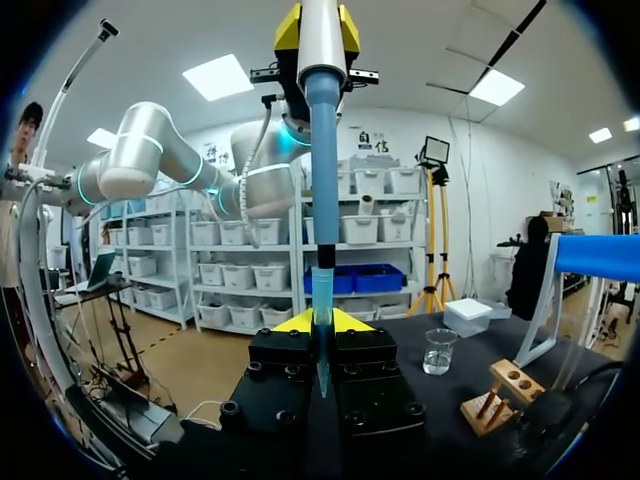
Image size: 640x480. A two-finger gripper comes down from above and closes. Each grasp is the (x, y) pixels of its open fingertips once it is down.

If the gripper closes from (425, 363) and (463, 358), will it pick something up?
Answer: No

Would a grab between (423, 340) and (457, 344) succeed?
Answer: Yes

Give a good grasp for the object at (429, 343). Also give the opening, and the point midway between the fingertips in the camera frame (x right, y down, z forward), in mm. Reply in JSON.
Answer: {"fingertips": [[419, 346], [459, 349]], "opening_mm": 86, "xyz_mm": [228, 228, 328]}

